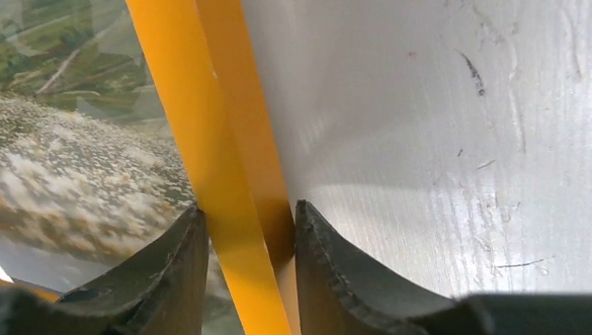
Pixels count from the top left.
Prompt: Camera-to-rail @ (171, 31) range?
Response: Approx. 4.1 inches.

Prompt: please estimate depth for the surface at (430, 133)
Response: Approx. 5.1 inches.

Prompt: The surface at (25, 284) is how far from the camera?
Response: Approx. 13.2 inches.

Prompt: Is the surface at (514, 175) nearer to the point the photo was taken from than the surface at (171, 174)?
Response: Yes.

